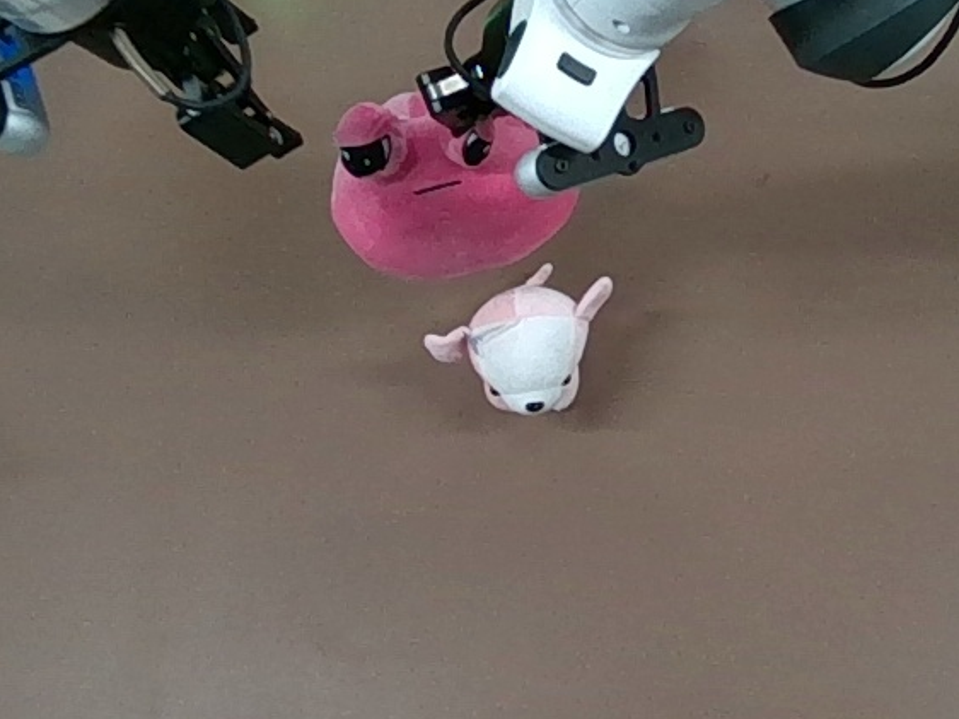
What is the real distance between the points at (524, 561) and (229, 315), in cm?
40.1
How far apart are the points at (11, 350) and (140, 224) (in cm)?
18.0
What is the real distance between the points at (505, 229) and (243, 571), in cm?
46.0
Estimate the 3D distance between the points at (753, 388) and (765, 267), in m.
0.13
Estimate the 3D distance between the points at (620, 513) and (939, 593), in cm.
30.5
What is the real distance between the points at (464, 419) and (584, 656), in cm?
25.7
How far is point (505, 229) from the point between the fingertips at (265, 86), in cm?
20.8
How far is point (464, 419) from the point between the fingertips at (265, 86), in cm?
46.7
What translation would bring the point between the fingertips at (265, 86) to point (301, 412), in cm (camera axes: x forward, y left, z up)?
39.7, 9.2, -23.9
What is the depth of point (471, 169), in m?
0.80
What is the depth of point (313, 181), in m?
1.21
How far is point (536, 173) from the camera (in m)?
0.62
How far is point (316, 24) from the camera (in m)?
1.28
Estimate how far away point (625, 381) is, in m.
1.12
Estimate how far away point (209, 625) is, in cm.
104.5
